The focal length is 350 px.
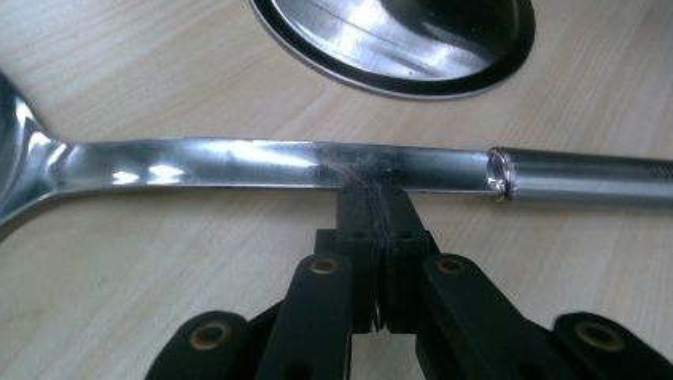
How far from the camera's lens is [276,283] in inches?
4.13

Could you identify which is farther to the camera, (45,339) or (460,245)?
(460,245)

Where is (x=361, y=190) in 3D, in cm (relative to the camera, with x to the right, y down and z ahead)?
(0.7, 0.0, 9.2)

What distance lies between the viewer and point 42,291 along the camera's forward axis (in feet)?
0.311

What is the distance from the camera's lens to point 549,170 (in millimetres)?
121

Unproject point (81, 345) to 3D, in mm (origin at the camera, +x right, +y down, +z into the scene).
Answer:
(-68, 41, 91)

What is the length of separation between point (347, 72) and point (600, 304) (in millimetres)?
125

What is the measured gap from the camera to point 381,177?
0.313 feet

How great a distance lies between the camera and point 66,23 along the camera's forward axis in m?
0.134

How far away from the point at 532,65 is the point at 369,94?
8.5cm

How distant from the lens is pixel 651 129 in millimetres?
159

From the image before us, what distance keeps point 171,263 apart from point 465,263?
83 mm

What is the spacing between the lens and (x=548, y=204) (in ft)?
0.417

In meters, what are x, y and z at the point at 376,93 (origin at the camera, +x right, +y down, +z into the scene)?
(0.016, -0.040, 0.141)

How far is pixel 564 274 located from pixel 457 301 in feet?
0.291

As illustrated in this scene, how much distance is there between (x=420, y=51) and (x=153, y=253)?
0.128 metres

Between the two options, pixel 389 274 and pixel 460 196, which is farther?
pixel 460 196

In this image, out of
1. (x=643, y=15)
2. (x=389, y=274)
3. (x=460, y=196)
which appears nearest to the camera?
(x=389, y=274)

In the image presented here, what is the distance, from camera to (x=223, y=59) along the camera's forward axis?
0.138 metres

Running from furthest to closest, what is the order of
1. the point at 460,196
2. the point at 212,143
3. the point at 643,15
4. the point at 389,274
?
the point at 643,15, the point at 460,196, the point at 212,143, the point at 389,274

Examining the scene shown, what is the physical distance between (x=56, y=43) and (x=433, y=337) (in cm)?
16.3

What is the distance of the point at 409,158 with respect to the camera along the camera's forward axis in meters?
0.098

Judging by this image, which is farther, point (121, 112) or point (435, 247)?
point (121, 112)
